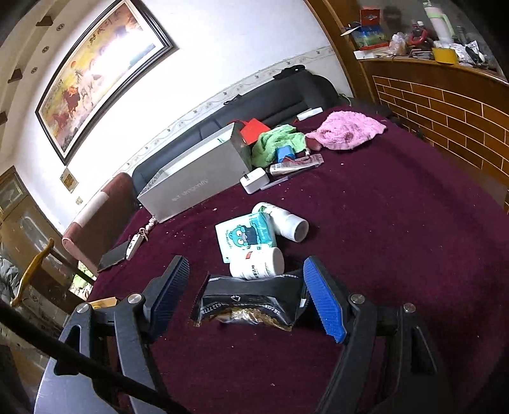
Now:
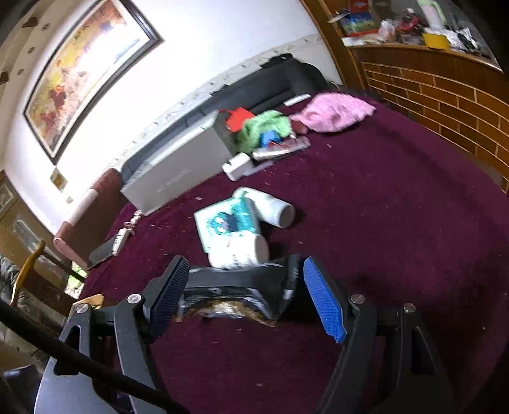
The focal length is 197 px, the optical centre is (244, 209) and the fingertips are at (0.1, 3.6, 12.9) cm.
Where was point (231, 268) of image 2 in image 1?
[250, 278]
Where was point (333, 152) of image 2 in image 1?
[345, 170]
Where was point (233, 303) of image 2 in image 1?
[251, 310]
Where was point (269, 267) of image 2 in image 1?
[285, 278]
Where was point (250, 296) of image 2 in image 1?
[268, 303]
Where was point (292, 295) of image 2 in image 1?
[305, 303]
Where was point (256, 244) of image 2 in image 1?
[273, 257]
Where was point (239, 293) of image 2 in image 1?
[257, 301]
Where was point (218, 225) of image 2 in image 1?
[237, 238]
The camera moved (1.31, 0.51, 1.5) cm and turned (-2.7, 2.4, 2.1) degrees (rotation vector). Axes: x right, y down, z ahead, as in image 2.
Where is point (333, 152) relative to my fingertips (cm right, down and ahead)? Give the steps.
In image 1: (345, 170)
Lens distortion: too large to triangulate
Estimated depth ≈ 26.8 cm
Right of the camera ≈ 13.5 cm
Down from the camera ≈ -8.6 cm
From the fingertips = (right, down, depth) − fingertips = (13.5, -8.6, 26.8) − (0.1, 3.6, 12.9) = (13.4, -12.2, 13.9) cm
Would closing now pinch that exact spot? no
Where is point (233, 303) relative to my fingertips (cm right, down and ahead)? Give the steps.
In image 1: (251, 310)
Lens distortion: too large to triangulate
Estimated depth ≈ 16.4 cm
Right of the camera ≈ -1.0 cm
Down from the camera ≈ 8.6 cm
From the fingertips = (right, down, depth) − fingertips = (-1.0, 8.6, 16.4) − (0.1, 3.6, 12.9) = (-1.1, 5.0, 3.5) cm
Would closing now pinch that exact spot? no
